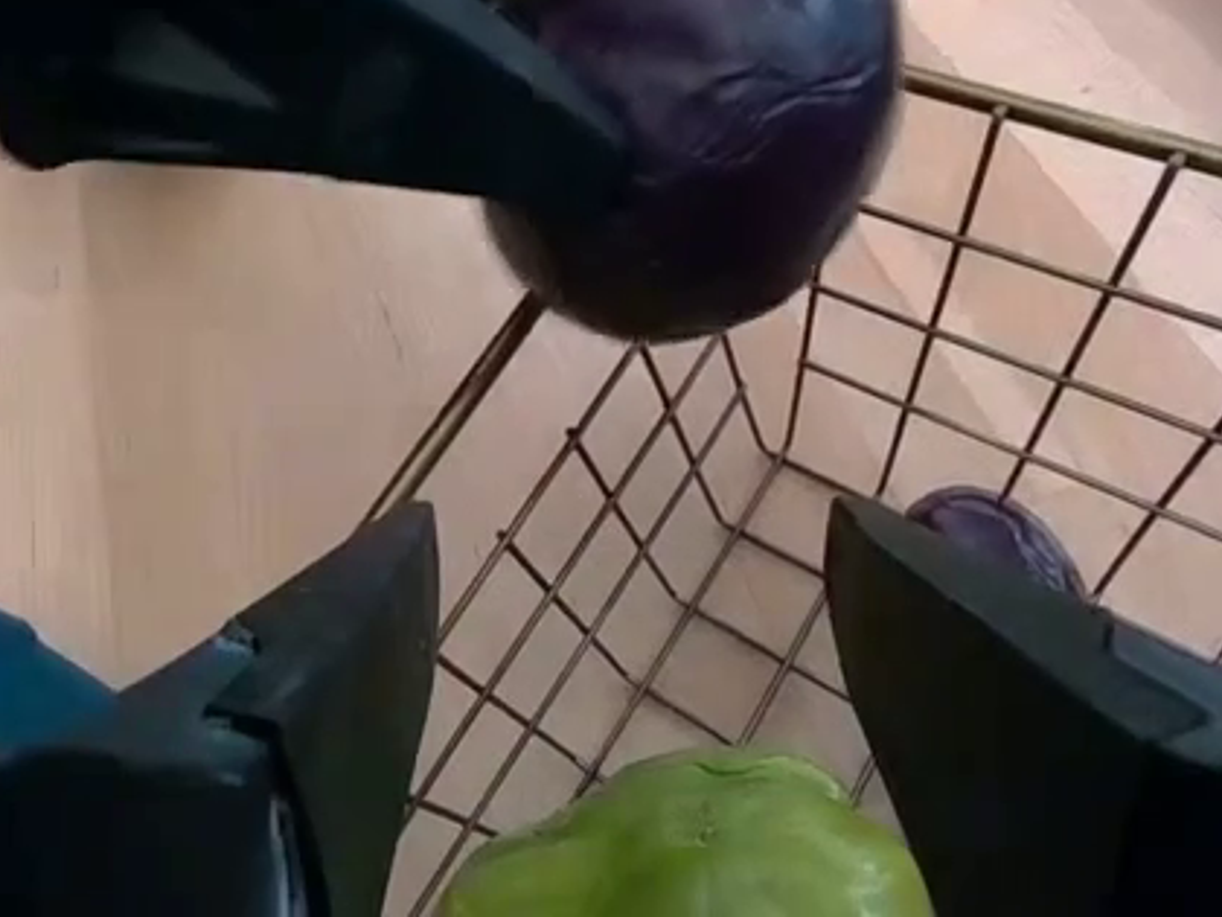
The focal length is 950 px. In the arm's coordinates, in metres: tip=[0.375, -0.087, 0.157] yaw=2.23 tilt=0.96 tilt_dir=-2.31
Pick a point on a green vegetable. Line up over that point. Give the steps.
Green vegetable: at (693, 845)
Spot straight below the gripper: (701, 749)
Error right in the picture ≈ -0.003 m
Error up in the picture ≈ -0.019 m
Picture right, in the arm's axes = (cos(yaw), sin(yaw)) = (cos(2.23), sin(2.23)) = (-0.612, 0.790)
Picture up, in the arm's axes = (-sin(yaw), cos(yaw)) = (-0.790, -0.612)
Move = error right × picture right + error up × picture up = -0.003 × (-0.612, 0.790) + (-0.019) × (-0.790, -0.612) = (0.017, 0.009) m
Goal = tip + move = (0.375, -0.087) + (0.017, 0.009) = (0.392, -0.078) m
Length of the move = √(0.017² + 0.009²) = 0.019 m
Lined up already (within 0.02 m)? 0.019 < 0.02, so yes
